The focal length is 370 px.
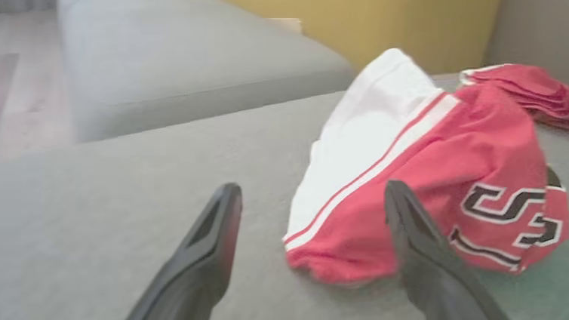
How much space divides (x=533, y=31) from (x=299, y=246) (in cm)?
85.4

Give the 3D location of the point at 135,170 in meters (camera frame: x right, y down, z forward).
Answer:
(-0.138, 0.010, 0.351)

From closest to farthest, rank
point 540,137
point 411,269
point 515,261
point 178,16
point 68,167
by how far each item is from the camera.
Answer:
point 411,269 < point 515,261 < point 68,167 < point 540,137 < point 178,16

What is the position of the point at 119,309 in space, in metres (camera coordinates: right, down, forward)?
(-0.098, 0.089, 0.223)

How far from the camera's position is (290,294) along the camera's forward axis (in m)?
0.23

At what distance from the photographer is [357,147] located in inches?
10.68

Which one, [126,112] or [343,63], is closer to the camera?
[126,112]

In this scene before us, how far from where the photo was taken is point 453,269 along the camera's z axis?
6.8 cm

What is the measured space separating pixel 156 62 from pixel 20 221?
48.3 centimetres

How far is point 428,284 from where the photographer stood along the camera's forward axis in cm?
7.2

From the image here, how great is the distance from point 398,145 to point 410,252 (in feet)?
0.55

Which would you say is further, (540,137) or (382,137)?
(540,137)

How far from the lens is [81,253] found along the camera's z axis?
0.859 feet

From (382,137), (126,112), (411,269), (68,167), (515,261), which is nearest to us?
(411,269)

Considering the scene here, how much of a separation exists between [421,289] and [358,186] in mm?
157

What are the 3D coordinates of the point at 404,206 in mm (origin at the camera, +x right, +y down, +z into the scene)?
(30, 12, 90)

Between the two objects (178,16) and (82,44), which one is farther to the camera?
(178,16)

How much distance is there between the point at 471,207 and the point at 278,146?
0.21 metres

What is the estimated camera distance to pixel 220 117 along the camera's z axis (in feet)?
1.50

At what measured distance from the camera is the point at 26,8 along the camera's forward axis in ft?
10.34

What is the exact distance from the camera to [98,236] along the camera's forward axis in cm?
27.6

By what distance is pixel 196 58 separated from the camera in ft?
2.40

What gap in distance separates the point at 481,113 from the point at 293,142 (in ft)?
0.64
